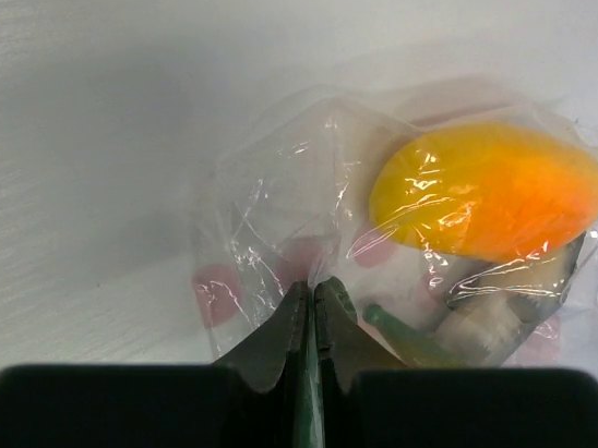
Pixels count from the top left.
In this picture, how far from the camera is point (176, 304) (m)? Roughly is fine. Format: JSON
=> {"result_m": 0.16}
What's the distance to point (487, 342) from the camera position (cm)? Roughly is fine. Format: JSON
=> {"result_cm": 22}
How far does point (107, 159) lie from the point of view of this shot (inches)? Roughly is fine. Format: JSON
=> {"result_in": 5}
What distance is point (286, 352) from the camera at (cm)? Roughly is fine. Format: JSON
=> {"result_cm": 9}
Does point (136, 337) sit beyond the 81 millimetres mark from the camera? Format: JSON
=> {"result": true}
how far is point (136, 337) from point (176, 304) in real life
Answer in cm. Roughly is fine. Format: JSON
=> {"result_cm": 2}
